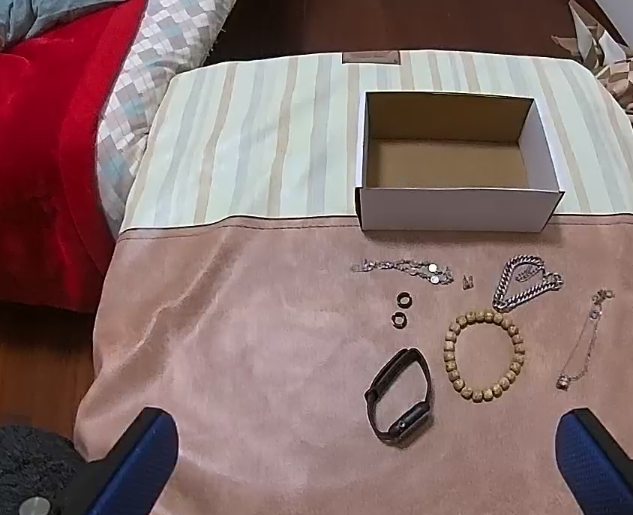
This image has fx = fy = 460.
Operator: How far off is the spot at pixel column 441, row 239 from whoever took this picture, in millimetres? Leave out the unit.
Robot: 414
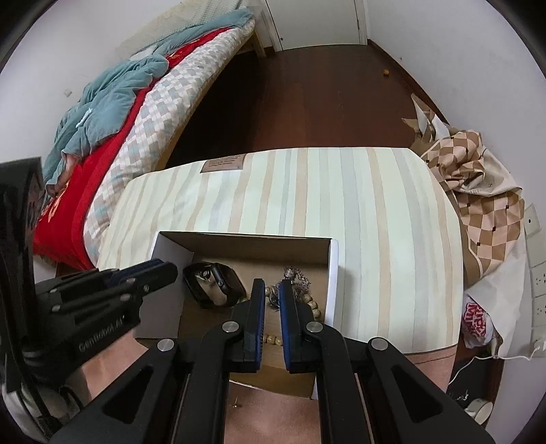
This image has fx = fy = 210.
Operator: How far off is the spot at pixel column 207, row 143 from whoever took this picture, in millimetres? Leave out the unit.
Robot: 1047
